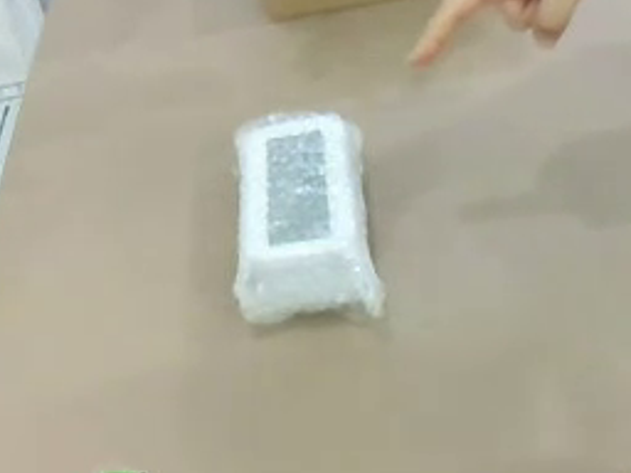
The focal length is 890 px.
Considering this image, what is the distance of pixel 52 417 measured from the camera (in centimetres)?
57.2

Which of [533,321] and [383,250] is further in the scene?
[383,250]

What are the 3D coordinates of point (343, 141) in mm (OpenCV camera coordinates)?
(19, -66, 626)

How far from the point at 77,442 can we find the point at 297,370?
0.149 metres

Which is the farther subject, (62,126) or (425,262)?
(62,126)

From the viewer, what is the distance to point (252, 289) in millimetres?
564

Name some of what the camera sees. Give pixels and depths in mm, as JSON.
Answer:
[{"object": "flat wrapped clock", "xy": [306, 218], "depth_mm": 575}]

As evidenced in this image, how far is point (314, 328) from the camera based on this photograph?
0.585 metres

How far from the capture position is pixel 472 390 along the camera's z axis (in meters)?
0.531

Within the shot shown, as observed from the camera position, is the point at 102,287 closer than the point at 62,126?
Yes

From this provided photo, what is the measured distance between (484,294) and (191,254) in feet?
0.703

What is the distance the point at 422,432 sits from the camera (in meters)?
0.517

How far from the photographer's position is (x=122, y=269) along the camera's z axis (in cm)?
65.3

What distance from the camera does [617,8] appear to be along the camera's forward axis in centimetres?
77.6

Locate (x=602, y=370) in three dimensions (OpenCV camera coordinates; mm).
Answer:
(173, 82, 521)

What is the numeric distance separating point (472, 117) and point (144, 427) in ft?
1.148

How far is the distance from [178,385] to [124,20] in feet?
1.537

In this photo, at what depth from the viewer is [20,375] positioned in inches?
23.72
